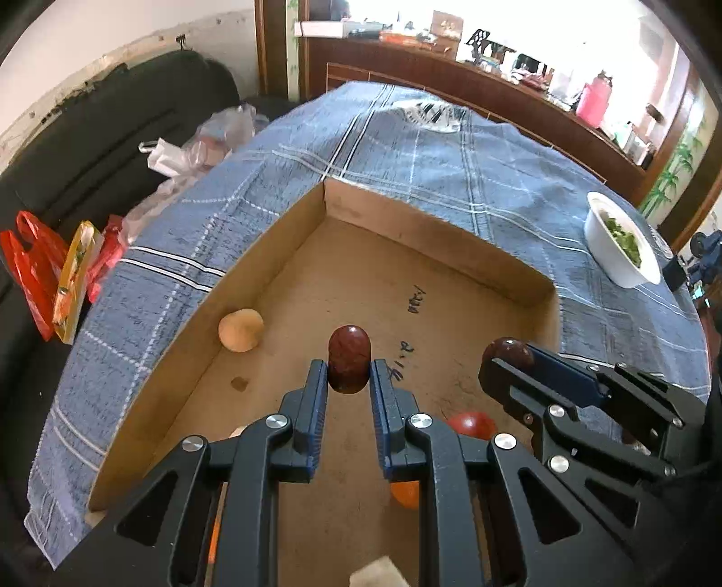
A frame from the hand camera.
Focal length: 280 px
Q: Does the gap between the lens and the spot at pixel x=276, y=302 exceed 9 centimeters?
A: Yes.
